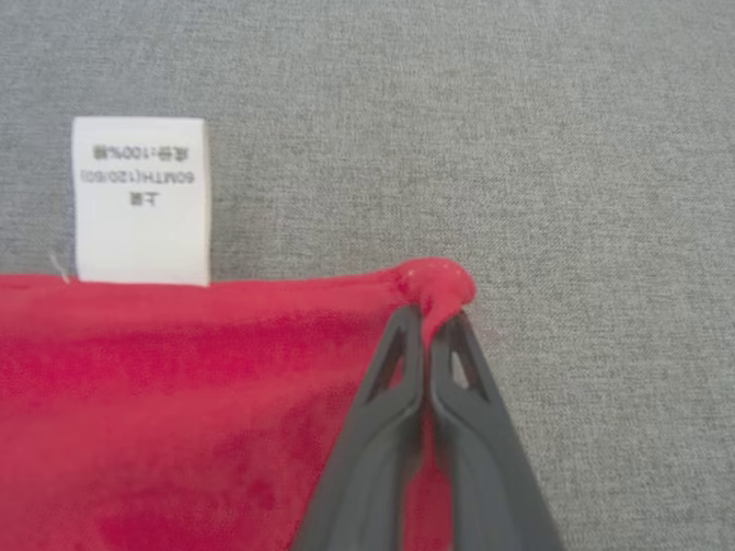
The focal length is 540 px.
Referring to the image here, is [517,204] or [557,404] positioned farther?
[517,204]

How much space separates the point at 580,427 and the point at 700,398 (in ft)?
0.12

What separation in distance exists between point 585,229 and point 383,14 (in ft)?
0.36

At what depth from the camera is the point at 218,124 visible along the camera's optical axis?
0.17 meters

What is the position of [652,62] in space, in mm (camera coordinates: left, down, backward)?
(-109, -82, -195)

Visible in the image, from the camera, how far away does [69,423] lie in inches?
5.02

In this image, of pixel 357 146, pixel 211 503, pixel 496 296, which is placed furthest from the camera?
pixel 357 146

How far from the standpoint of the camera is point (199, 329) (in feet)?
0.42

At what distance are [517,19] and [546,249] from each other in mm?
102

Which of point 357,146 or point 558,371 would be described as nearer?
point 558,371

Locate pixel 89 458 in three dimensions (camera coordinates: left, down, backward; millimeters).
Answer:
(61, 41, -125)

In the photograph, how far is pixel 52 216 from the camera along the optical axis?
0.516ft

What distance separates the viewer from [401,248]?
0.15 m

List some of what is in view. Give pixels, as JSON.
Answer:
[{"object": "label", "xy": [142, 201]}]

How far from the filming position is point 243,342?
130 millimetres

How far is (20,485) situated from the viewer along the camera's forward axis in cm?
12.3

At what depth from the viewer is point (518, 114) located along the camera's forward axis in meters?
0.18

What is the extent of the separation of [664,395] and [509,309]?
0.05 meters
